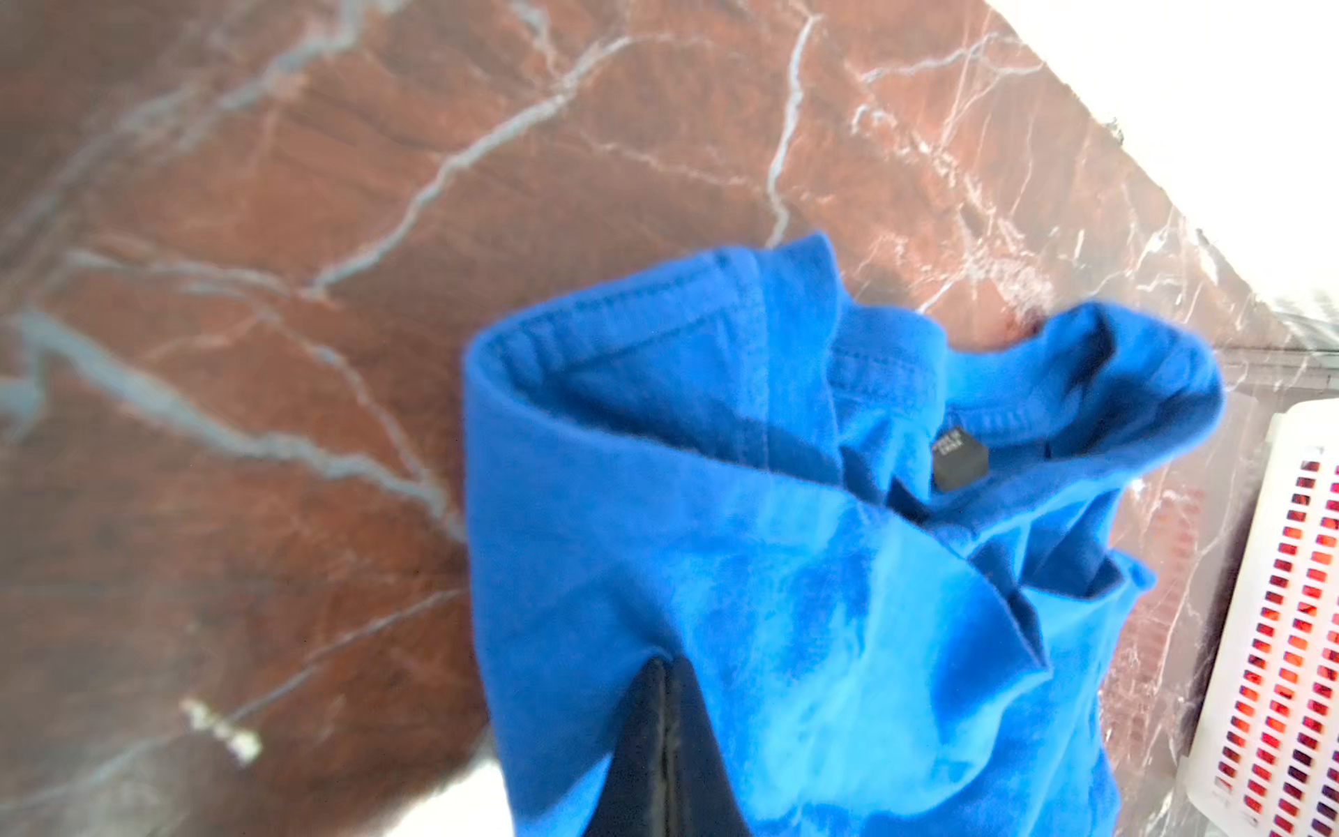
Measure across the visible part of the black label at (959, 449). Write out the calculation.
True size ≈ 1.6 cm
Edge pixels: (959, 428), (961, 487)
Size in the image = √((961 − 959)² + (487 − 428)²) = 59 px
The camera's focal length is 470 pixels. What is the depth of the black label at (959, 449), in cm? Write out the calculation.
Distance = focal length × true size ÷ size in the image = 470 × 1.6 ÷ 59 = 12.7 cm
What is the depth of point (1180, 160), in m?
0.193
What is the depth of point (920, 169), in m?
0.115
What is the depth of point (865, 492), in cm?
11.3
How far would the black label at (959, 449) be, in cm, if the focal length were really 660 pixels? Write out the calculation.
Distance = focal length × true size ÷ size in the image = 660 × 1.6 ÷ 59 = 17.9 cm
